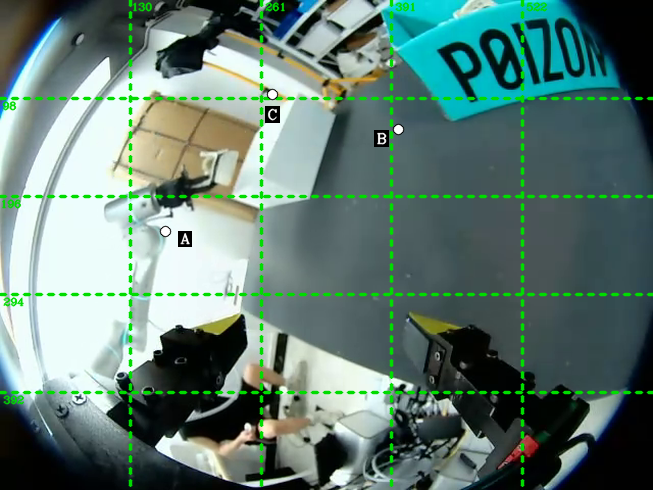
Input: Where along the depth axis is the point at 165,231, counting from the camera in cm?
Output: About 127.0 centimetres
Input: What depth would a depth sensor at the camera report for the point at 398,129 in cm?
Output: About 36.3 centimetres
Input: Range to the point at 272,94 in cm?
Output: About 131.7 centimetres
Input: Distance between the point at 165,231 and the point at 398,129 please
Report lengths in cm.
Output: About 160.9 centimetres
